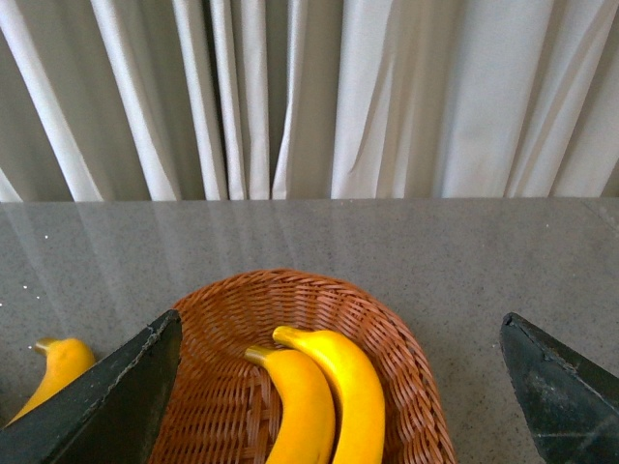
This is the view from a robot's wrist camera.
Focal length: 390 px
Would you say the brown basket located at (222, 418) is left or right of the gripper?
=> Confirmed: left.
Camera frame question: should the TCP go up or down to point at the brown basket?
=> Shift down.
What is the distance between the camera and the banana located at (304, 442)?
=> 9.6 inches from the camera.
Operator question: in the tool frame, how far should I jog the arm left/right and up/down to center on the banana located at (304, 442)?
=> It's 0.5 inches left and 6.5 inches down in the gripper's frame.
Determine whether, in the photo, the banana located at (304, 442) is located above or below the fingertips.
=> The banana located at (304, 442) appears below the fingertips in the photo.
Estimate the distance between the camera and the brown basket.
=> It's roughly 11.9 inches from the lens.
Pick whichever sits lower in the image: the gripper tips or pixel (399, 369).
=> In the image, pixel (399, 369) appears lower than the gripper tips.
